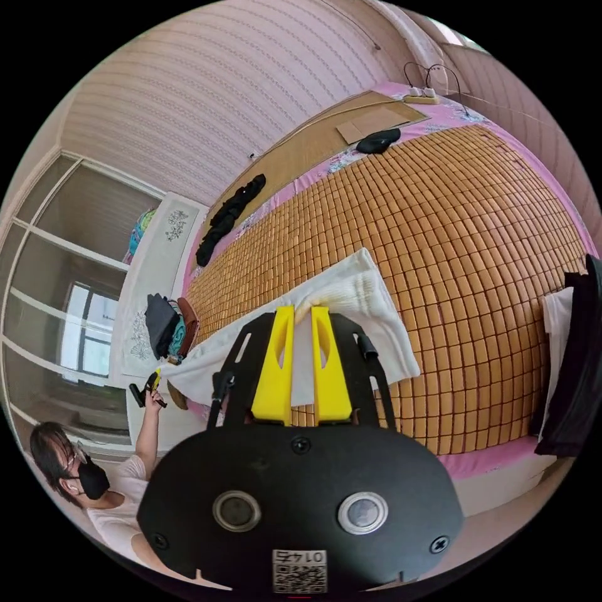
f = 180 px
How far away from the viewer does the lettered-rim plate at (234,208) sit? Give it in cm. Not in the image.
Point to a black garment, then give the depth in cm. (229,216), 94.9cm
